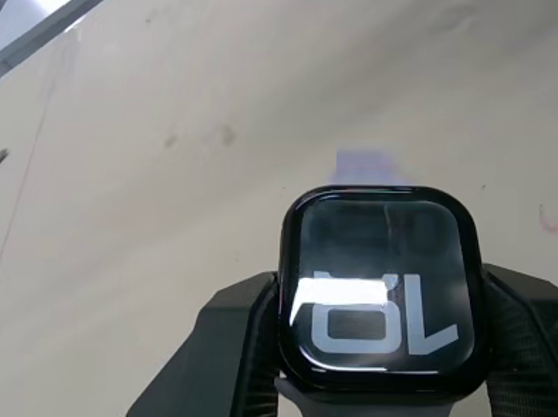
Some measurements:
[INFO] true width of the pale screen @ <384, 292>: 2.7 cm
